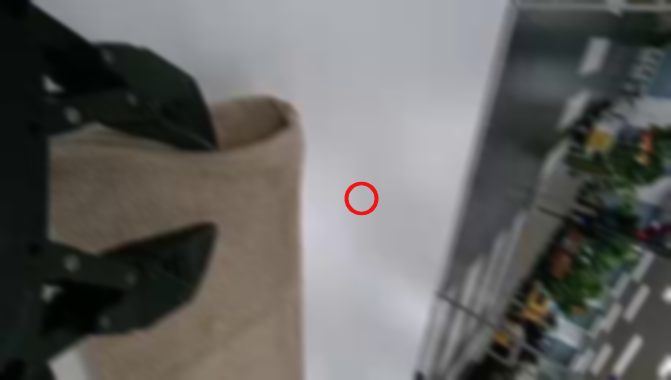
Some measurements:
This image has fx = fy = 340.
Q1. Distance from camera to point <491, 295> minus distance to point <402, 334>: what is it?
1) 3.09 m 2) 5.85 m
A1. 2

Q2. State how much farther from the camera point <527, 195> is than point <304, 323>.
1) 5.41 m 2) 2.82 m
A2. 1

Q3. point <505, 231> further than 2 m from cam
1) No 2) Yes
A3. 2

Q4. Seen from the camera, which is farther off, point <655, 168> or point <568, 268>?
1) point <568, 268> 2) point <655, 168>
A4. 1

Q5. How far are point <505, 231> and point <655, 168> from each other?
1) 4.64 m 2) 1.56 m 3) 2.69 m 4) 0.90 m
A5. 1

